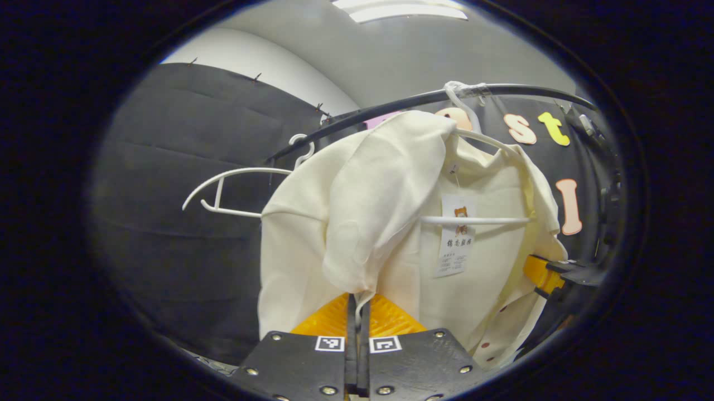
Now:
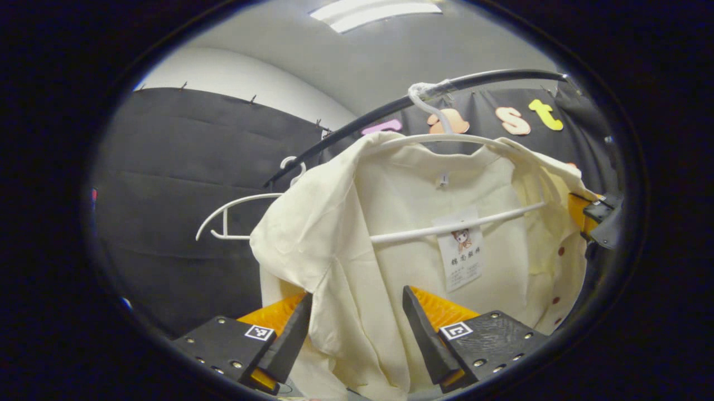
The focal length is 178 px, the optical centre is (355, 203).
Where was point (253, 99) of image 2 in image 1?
[257, 77]
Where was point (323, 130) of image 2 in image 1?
[323, 114]
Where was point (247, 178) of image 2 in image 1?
[241, 155]
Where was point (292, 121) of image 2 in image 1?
[293, 102]
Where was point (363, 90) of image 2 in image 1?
[369, 80]
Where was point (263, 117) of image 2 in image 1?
[266, 95]
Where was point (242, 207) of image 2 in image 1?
[232, 184]
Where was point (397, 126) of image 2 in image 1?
hidden
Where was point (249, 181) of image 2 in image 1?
[242, 158]
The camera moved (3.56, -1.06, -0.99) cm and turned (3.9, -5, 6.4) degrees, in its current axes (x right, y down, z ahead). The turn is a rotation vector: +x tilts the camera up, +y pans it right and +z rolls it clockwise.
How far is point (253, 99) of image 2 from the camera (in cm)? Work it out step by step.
In image 1: (257, 77)
Lens distortion: too large to triangulate
Depth ≈ 89.9 cm
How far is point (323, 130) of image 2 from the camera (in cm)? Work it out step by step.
In image 1: (323, 114)
Lens distortion: too large to triangulate
Depth ≈ 139.8 cm
